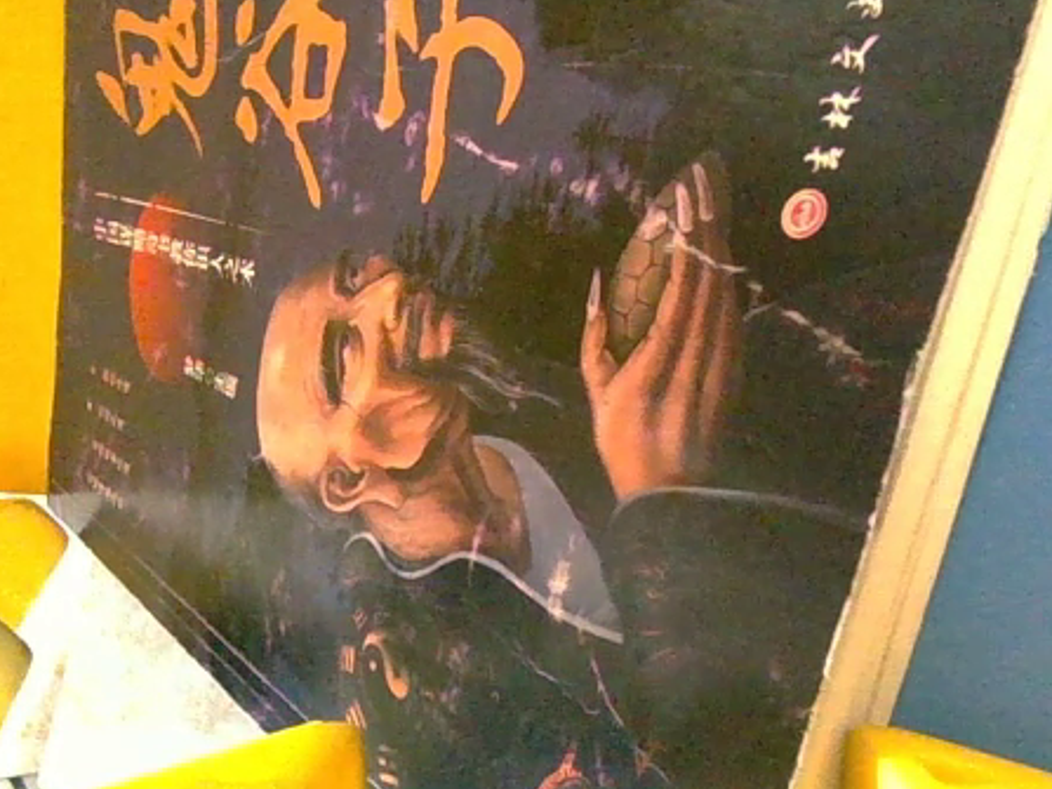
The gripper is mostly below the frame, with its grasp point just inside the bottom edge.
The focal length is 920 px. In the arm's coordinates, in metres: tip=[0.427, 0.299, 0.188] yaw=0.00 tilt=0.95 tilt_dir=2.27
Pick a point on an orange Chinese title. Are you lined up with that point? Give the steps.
Orange Chinese title: at (170, 76)
Where the gripper would land, going straight down: (647, 759)
Gap right in the picture ≈ -0.105 m
Gap up in the picture ≈ 0.119 m
Picture right, in the arm's axes = (cos(yaw), sin(yaw)) = (cos(0.00), sin(0.00)) = (1.000, 0.000)
Picture up, in the arm's axes = (-sin(yaw), cos(yaw)) = (0.000, 1.000)
Move = gap right * picture right + gap up * picture up = -0.105 * (1.000, 0.000) + 0.119 * (0.000, 1.000) = (-0.105, 0.119) m
New position = tip + move = (0.427, 0.299) + (-0.105, 0.119) = (0.322, 0.418) m
Distance to move = sqrt((-0.105)^2 + 0.119^2) = 0.159 m
Lined up (within 0.02 m)? 0.159 >= 0.02, so no
